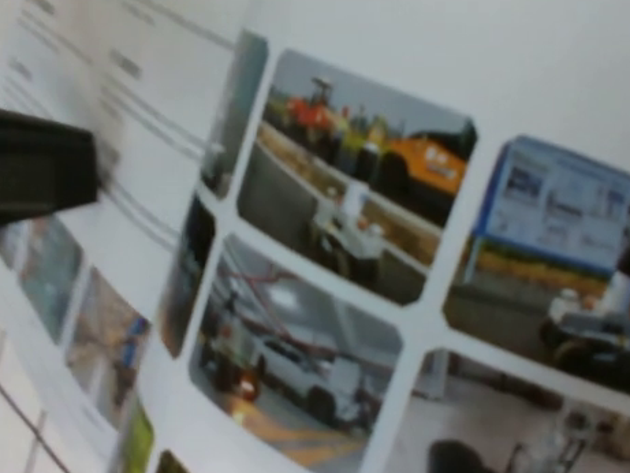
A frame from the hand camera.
Taking 200 millimetres as the threshold, is point <17, 32> beyond it from the camera?
=> yes
Let me know whether point <11, 172> is farther from the camera than 200 millimetres.
=> yes
Could you tell me how far apart point <17, 32> and point <14, 235> really are?
=> 95 millimetres
How far does the camera sit from point <440, 457>?
=> 107 millimetres
Guess how far point <36, 356> is from the lens.
=> 331 millimetres
How far does the camera sit from point <0, 67>?
=> 391 millimetres
